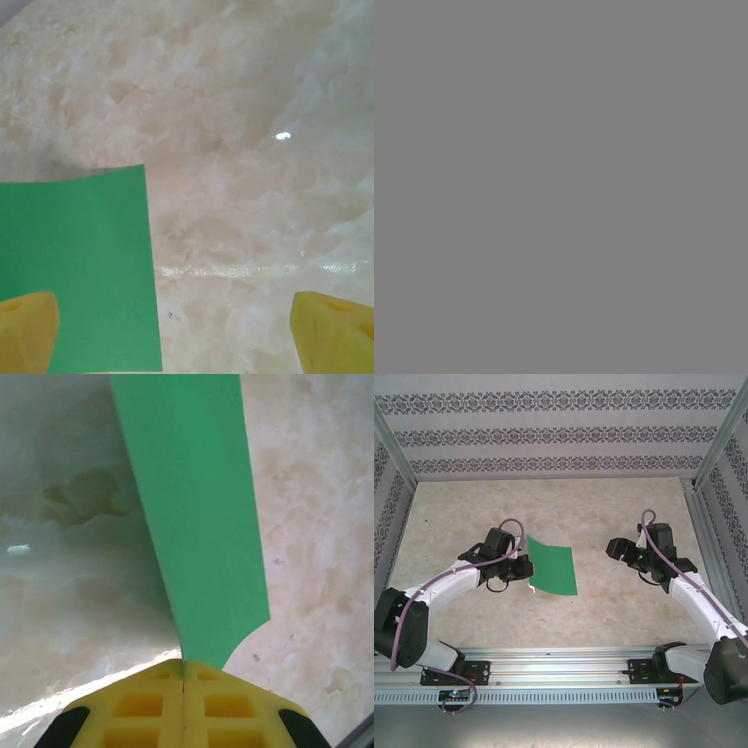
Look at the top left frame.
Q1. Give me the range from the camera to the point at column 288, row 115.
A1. approximately 25.1 centimetres

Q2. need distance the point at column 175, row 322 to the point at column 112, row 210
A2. approximately 13.1 centimetres

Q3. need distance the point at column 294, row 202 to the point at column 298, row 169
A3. approximately 2.5 centimetres

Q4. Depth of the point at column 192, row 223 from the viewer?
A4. approximately 27.4 centimetres

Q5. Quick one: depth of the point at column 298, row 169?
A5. approximately 23.8 centimetres

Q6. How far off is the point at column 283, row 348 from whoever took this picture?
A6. approximately 21.8 centimetres

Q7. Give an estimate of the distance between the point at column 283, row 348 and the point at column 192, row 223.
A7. approximately 11.9 centimetres

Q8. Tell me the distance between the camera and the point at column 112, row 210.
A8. approximately 32.4 centimetres

